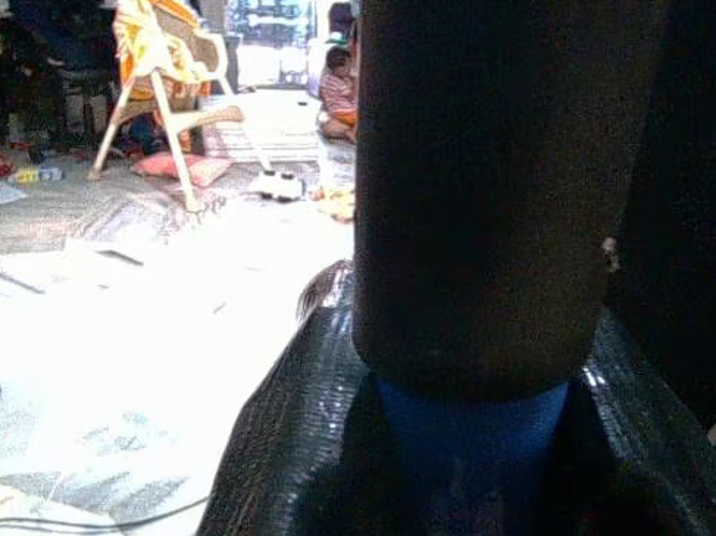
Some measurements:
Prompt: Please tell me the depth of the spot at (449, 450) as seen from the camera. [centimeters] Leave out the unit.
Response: 6.2

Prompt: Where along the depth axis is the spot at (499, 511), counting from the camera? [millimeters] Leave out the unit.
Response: 66

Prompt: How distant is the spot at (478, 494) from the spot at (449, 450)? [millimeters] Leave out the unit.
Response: 7

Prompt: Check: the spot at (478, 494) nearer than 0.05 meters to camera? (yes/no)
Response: No

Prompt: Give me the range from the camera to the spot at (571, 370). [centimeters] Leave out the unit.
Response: 6.0

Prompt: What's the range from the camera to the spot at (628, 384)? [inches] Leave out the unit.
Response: 2.4

